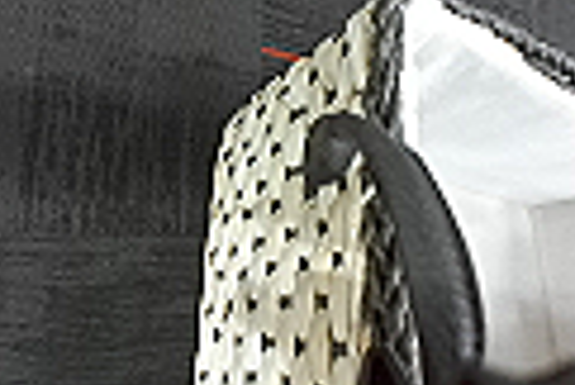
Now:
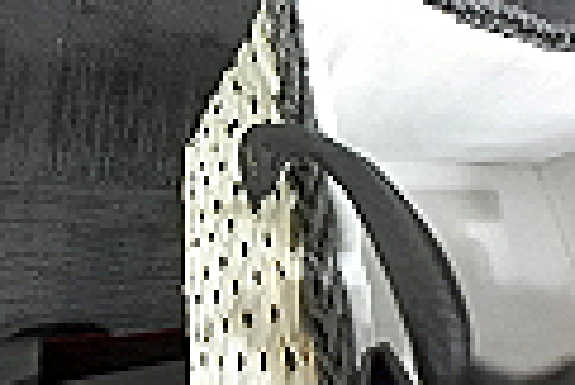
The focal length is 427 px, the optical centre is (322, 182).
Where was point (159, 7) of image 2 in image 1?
[146, 26]
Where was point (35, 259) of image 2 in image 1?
[9, 331]
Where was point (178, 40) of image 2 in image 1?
[169, 62]
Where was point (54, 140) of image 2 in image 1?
[29, 187]
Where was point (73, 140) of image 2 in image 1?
[52, 186]
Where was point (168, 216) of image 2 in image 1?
[168, 265]
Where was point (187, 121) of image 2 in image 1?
[184, 152]
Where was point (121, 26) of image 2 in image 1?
[103, 50]
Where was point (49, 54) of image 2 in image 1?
[20, 87]
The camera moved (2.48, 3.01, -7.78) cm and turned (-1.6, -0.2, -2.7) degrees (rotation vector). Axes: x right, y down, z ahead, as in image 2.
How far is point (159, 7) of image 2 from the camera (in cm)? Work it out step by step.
In image 1: (146, 26)
Lens distortion: small
Corrected for the turn = (146, 26) rotated by (1.6, 0.2, 2.7) degrees = (154, 4)
Disparity in x = 154 - 159 = -5 px, too small to triangulate
Depth by eye ~ 56.9 cm
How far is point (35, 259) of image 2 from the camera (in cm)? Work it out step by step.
In image 1: (9, 331)
Lens distortion: small
Corrected for the turn = (9, 331) rotated by (1.6, 0.2, 2.7) degrees = (8, 303)
Disparity in y = 303 - 259 = 44 px
Pixels from centre = 303 - 182 = 121 px
Depth = (focal length * move down - pixels from centre * move ahead) / disparity = (427 * 3.01 - 121 * (-7.78)) / 44 = (1285.27 - (-941.38)) / 44 = 2226.65 / 44 = 50.6 cm
